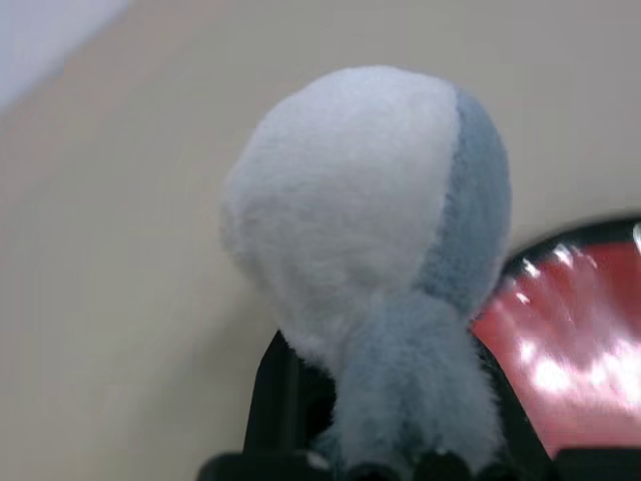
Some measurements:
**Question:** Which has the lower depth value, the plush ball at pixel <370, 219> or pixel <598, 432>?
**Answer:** the plush ball at pixel <370, 219>

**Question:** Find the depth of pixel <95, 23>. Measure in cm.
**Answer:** 44.0 centimeters

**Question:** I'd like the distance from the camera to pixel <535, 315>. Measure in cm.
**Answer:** 15.4 centimeters

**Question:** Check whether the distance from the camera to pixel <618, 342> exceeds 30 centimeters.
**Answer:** no

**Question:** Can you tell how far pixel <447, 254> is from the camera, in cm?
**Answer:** 7.7 centimeters

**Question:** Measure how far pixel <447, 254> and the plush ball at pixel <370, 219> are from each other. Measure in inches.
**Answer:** 0.6 inches

